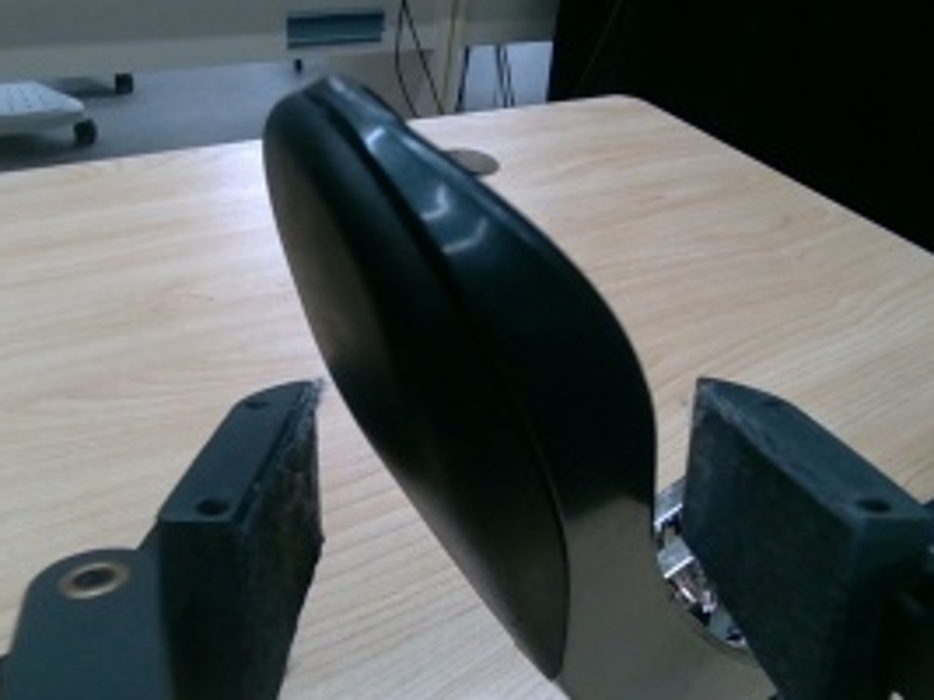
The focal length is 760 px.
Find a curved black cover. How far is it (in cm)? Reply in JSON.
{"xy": [477, 351], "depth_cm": 7.3}
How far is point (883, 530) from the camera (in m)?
0.07
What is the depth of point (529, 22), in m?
1.72
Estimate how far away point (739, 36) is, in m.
1.27
